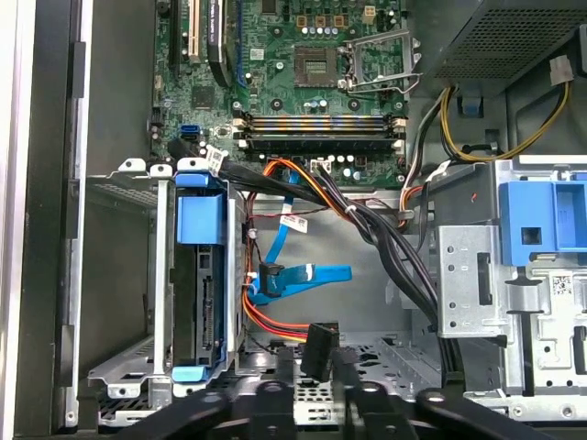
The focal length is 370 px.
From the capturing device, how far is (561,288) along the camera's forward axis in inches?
7.78

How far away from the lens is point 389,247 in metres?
0.252

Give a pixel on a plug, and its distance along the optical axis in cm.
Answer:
(318,339), 17.8 cm

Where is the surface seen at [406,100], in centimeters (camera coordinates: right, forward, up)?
(11.6, 36.3, 12.4)

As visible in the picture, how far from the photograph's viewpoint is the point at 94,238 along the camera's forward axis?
0.245 meters

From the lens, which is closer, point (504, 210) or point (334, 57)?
point (504, 210)

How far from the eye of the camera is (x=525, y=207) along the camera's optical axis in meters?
0.192

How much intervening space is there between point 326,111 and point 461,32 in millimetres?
131

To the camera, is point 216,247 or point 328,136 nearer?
point 216,247

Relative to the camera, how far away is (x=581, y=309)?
0.647 feet

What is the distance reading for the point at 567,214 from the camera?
195mm

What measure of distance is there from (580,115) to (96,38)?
34.9cm

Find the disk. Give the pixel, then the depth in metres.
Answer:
[204, 311], 0.204 metres

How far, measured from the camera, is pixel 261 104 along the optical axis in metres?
0.352

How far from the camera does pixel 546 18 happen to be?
24.3 centimetres

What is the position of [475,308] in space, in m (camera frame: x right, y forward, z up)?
(0.100, 0.195, -0.046)

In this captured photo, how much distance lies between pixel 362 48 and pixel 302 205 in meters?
0.173

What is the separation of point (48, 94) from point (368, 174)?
0.844 ft

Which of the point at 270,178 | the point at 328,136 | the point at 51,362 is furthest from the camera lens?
the point at 328,136
